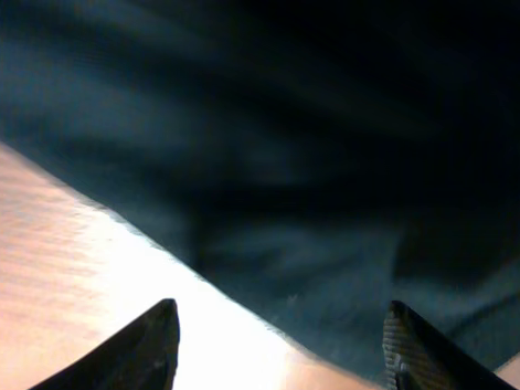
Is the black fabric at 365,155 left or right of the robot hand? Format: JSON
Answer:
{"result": "right"}
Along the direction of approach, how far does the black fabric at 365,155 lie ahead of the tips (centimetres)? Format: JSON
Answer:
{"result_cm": 3.3}
